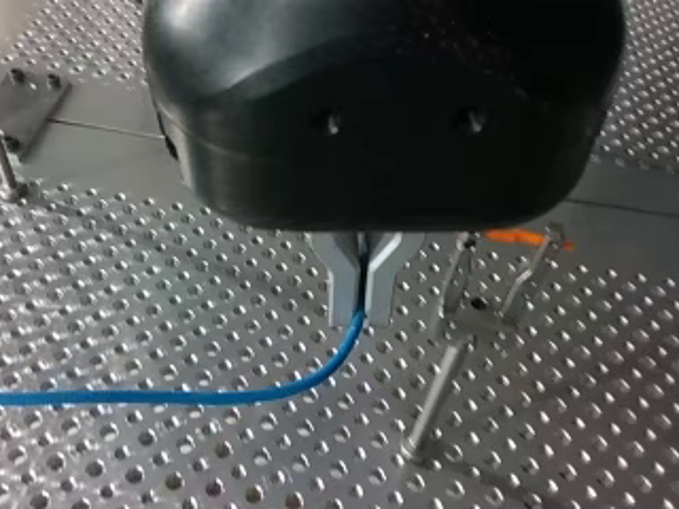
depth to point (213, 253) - 0.420 metres
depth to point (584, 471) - 0.347 metres
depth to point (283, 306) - 0.400 metres
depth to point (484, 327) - 0.253 metres
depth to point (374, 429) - 0.348 metres
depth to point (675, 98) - 0.609 metres
